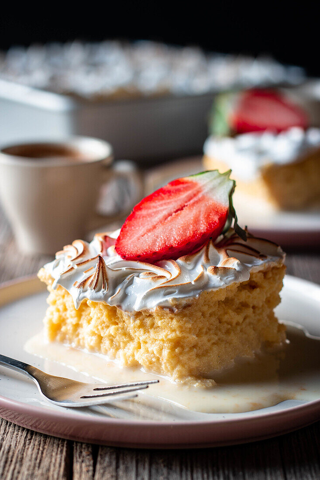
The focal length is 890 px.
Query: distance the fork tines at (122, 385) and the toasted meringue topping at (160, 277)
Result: ~3.9 centimeters
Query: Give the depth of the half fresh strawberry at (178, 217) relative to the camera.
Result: ~31.0 centimeters
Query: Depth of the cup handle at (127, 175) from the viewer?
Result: ~46.5 centimeters
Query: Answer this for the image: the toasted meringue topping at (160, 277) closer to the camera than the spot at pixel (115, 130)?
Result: yes
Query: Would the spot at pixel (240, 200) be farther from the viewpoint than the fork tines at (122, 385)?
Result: yes
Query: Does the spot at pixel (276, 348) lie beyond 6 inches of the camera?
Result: yes
